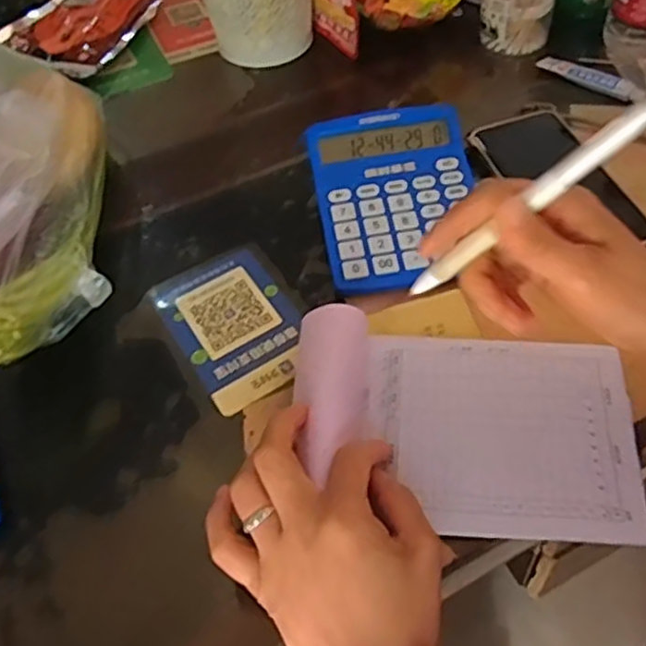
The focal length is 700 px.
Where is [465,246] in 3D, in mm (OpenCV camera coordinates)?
(69, -37, 331)

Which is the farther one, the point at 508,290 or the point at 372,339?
the point at 372,339

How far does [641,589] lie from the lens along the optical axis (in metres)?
1.078

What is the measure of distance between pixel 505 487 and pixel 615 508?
0.059 meters

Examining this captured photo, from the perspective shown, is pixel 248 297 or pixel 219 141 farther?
pixel 219 141

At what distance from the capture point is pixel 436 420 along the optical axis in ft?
1.394

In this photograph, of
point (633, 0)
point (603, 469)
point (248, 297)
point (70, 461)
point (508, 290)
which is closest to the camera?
point (508, 290)

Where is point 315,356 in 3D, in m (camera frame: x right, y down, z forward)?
(-0.004, 0.020, 0.432)

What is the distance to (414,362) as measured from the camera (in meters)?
0.444

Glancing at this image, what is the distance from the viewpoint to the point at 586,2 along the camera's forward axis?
63.3 centimetres

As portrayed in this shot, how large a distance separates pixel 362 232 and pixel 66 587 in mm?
287

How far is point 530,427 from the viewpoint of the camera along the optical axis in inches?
16.55

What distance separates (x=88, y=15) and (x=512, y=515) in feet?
2.146

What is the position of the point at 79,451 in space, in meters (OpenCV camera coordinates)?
(-0.150, 0.078, 0.443)

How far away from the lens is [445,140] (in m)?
0.536

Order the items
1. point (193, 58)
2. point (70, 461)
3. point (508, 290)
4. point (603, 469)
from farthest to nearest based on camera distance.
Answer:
point (193, 58) → point (70, 461) → point (603, 469) → point (508, 290)

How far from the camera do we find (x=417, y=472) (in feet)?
1.331

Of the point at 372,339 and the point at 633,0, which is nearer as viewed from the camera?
the point at 372,339

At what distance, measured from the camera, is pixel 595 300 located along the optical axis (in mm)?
314

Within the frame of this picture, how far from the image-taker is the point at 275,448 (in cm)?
36.0

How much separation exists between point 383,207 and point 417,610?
278mm

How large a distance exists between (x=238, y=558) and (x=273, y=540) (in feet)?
0.070

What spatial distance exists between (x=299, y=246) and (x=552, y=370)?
0.203m
